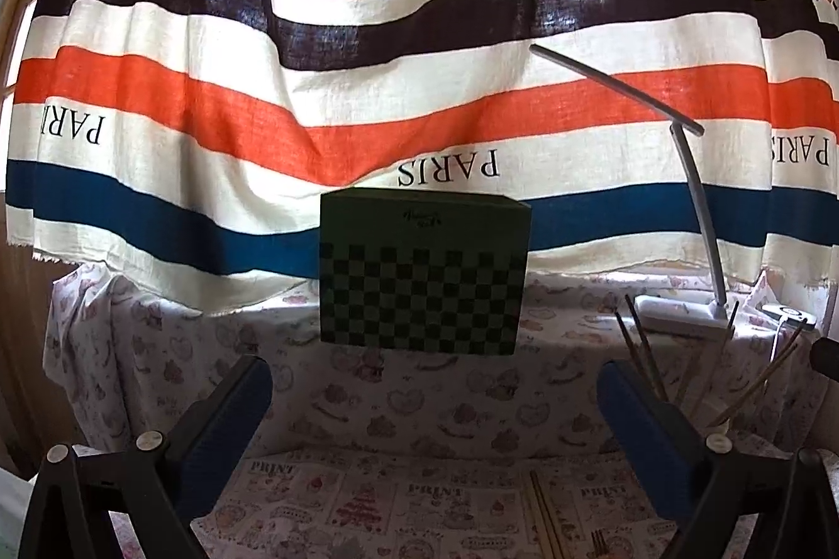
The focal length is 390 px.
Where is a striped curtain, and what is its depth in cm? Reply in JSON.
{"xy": [371, 79], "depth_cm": 34.2}
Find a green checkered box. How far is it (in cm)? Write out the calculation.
Pixel: (423, 273)
Endpoints: (319, 264), (524, 278)
Apparent size = √((524 - 319)² + (278 - 264)²) = 205 px
True size ≈ 17.0 cm
Depth = focal length · true size / apparent size = 390 · 17.0 / 205 = 32.3 cm
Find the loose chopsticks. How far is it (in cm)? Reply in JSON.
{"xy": [556, 551], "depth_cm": 23.5}
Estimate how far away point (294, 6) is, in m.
0.35
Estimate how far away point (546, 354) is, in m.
0.35
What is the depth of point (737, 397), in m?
0.35
